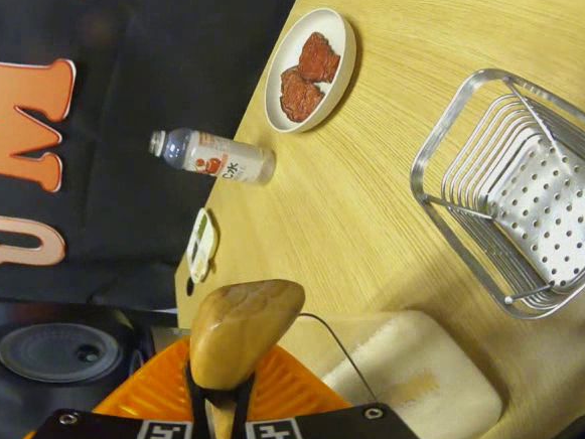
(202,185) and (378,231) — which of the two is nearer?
(378,231)

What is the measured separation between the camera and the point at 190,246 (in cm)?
80.8

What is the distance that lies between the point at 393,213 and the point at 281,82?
1.086ft

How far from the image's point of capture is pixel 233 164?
0.450 metres

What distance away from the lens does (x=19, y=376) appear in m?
0.313

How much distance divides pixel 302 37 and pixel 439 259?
40.7 cm

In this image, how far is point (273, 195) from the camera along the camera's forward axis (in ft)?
1.637

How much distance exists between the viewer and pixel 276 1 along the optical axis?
49.9 cm

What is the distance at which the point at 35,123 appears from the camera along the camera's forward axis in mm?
502

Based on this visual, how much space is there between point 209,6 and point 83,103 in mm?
346

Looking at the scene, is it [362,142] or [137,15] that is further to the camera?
[137,15]

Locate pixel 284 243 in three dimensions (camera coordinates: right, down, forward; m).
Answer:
(-0.010, 0.037, 0.447)

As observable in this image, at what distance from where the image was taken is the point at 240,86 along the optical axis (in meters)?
0.618

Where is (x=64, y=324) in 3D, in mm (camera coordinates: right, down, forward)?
(-282, 168, 324)

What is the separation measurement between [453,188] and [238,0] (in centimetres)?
54.9

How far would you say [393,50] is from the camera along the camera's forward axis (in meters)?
0.289

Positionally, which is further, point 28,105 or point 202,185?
point 202,185
